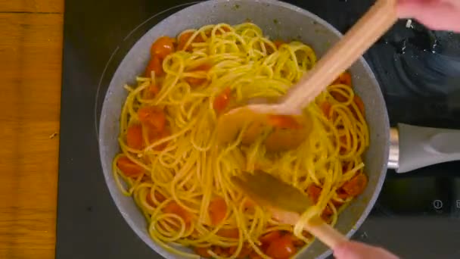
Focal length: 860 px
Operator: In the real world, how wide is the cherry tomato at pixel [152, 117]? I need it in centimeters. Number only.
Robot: 2.2
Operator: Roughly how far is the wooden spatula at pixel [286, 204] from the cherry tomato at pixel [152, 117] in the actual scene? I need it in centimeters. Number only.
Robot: 17.1
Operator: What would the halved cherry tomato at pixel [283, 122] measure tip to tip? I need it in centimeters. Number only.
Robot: 3.1
